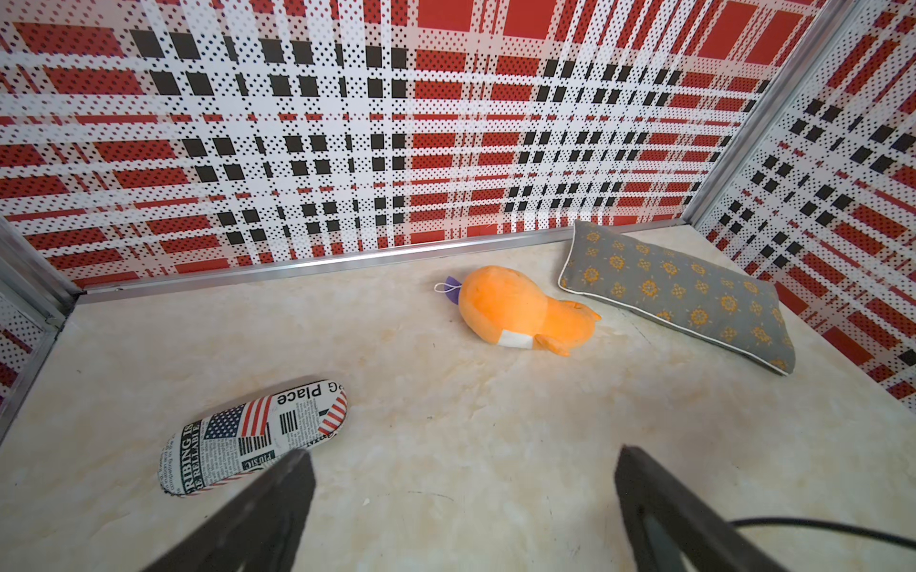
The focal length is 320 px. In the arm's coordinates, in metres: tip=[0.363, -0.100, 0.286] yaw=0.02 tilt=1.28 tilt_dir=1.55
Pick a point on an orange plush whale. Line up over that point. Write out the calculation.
Orange plush whale: pixel (510, 312)
Where the gripper would land: below the image
Gap right in the image ≈ 0.086 m
Gap up in the image ≈ 0.233 m
Image right, in the arm's axes = (cos(yaw), sin(yaw)) = (cos(0.02), sin(0.02)) = (1.000, 0.020)
Image up, in the arm's axes = (-sin(yaw), cos(yaw)) = (-0.020, 1.000)
Move = gap right * image right + gap up * image up = 0.086 * (1.000, 0.020) + 0.233 * (-0.020, 1.000) = (0.081, 0.235) m
Goal = tip + move = (0.363, -0.100) + (0.081, 0.235) = (0.444, 0.135) m
Length of the move = sqrt(0.081^2 + 0.235^2) = 0.249 m
Lined up before the move (within 0.02 m)? 0.249 >= 0.02, so no
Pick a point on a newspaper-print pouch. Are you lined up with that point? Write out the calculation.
Newspaper-print pouch: pixel (236, 442)
Where the gripper would land: below the image
Gap right in the image ≈ -0.185 m
Gap up in the image ≈ 0.090 m
Image right, in the arm's axes = (cos(yaw), sin(yaw)) = (cos(0.02), sin(0.02)) = (1.000, 0.020)
Image up, in the arm's axes = (-sin(yaw), cos(yaw)) = (-0.020, 1.000)
Move = gap right * image right + gap up * image up = -0.185 * (1.000, 0.020) + 0.090 * (-0.020, 1.000) = (-0.187, 0.086) m
Goal = tip + move = (0.363, -0.100) + (-0.187, 0.086) = (0.176, -0.014) m
Length of the move = sqrt((-0.187)^2 + 0.086^2) = 0.206 m
Lined up (within 0.02 m)? 0.206 >= 0.02, so no
